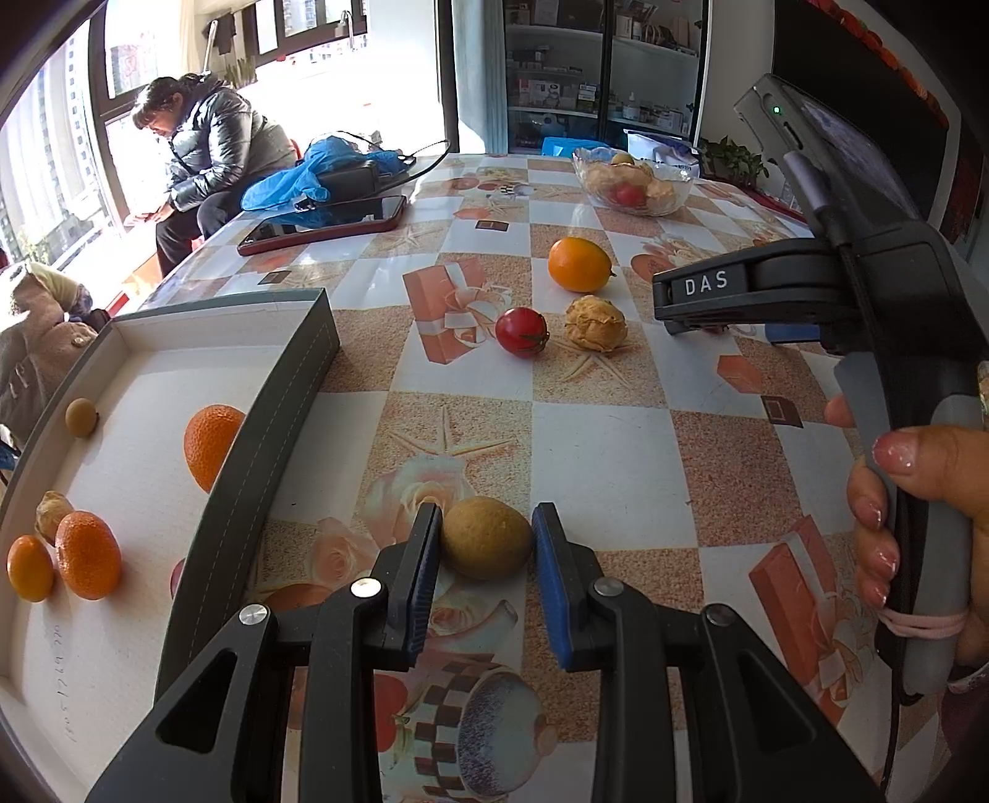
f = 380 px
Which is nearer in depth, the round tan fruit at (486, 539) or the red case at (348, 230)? round tan fruit
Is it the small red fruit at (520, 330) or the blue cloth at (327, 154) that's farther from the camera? blue cloth
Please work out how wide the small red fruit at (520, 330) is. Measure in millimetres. 25
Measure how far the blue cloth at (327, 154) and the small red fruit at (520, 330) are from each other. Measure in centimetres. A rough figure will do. 34
